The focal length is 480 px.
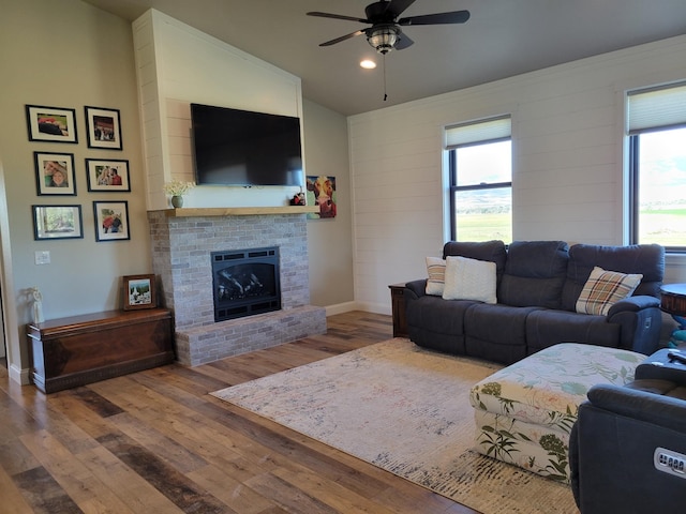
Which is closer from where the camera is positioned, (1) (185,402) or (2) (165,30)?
(1) (185,402)

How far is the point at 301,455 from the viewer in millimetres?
2773

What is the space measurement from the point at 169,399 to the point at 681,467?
328 centimetres

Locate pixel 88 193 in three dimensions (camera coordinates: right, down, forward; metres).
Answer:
(-2.38, -0.60, 4.53)

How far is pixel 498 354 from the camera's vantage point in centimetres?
409

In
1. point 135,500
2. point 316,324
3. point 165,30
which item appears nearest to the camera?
point 135,500

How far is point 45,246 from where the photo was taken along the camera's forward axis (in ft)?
14.1

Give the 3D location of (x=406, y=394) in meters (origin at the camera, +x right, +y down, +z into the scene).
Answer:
(0.47, 1.02, 3.61)

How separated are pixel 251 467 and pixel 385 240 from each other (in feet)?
13.8

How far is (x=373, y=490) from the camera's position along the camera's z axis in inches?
94.0

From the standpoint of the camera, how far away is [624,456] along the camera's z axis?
164cm

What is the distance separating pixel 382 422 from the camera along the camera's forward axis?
3.15 meters

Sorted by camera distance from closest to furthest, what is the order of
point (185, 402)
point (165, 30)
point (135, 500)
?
point (135, 500), point (185, 402), point (165, 30)

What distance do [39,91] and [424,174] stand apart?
407 cm

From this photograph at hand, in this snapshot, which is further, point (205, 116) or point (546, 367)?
point (205, 116)

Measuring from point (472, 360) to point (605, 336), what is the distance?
1.19 m

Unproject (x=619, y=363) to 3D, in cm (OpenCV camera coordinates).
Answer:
(154, 59, 270)

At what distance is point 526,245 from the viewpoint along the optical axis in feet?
15.4

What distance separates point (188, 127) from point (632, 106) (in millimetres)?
4132

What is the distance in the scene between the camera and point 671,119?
4160 mm

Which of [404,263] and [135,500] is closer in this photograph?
[135,500]

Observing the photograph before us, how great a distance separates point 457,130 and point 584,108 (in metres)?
1.43

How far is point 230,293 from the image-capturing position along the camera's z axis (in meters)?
5.11
